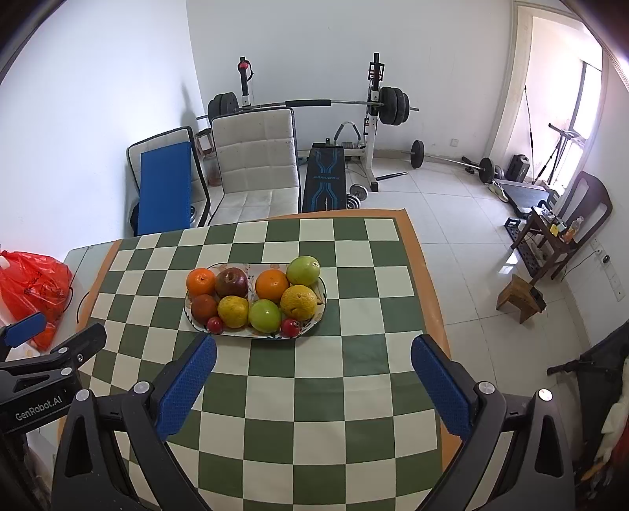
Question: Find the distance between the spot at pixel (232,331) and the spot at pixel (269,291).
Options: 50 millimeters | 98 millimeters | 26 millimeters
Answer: 98 millimeters

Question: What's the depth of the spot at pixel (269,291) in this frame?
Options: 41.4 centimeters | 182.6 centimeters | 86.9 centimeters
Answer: 41.4 centimeters

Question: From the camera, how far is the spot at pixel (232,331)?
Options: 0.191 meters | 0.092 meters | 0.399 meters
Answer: 0.399 meters

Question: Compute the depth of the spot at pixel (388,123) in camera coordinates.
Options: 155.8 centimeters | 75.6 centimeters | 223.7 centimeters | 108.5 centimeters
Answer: 155.8 centimeters

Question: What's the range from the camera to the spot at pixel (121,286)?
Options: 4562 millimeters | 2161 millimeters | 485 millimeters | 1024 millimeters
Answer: 485 millimeters

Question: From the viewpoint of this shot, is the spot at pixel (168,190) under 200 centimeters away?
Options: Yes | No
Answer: Yes

